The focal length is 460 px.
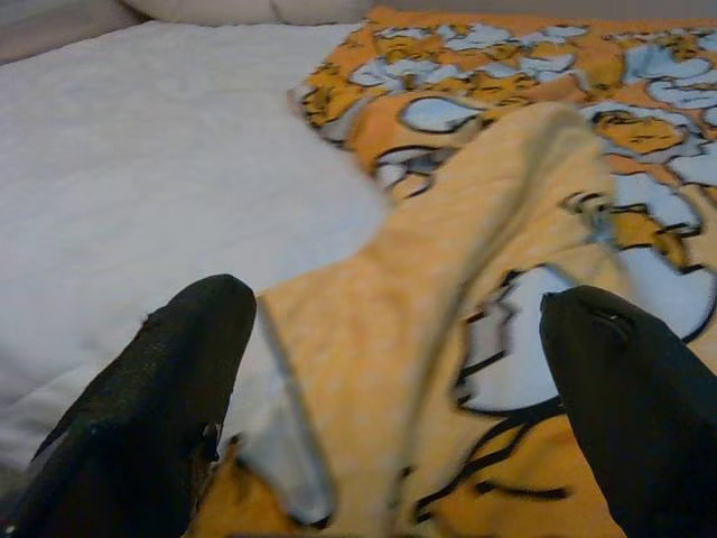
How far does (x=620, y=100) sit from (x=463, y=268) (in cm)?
54.0

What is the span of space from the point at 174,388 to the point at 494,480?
249 mm

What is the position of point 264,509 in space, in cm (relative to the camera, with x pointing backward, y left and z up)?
(-29.6, 6.2, -15.3)

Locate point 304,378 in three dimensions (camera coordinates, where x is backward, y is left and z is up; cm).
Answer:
(-31.1, 3.9, -7.2)

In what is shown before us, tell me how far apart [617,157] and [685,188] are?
0.294ft

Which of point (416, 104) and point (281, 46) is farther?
point (281, 46)

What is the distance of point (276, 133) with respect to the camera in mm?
661

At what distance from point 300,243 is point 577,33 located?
3.046 feet

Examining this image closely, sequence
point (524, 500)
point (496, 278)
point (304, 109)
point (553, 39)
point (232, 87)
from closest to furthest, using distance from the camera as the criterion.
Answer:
point (524, 500) < point (496, 278) < point (304, 109) < point (232, 87) < point (553, 39)

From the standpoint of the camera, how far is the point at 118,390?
0.06 m

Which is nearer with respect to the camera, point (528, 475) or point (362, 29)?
point (528, 475)

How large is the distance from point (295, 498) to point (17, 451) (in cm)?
27.7

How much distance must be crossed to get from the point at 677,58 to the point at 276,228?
83.1 centimetres

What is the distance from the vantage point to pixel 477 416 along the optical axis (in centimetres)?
28.0

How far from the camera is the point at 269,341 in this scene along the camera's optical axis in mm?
336

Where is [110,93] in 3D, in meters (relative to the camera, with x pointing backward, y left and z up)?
(-0.839, 0.461, 0.328)

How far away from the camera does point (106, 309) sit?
404mm

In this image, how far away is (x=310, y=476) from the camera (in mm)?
285

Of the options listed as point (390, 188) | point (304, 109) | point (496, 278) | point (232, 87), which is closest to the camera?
point (496, 278)

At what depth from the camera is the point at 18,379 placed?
0.39 metres

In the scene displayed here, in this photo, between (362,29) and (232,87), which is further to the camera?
(362,29)

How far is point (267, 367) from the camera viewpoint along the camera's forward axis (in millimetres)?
323

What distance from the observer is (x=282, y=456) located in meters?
0.29
